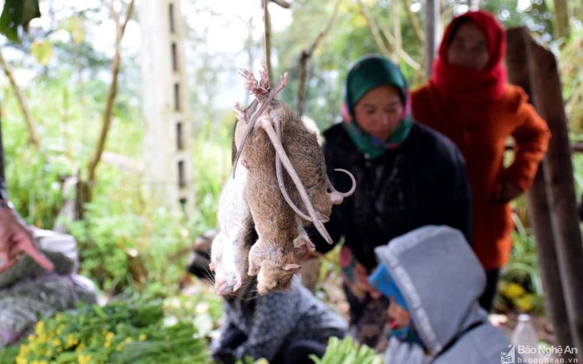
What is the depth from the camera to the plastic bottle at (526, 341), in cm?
328.9
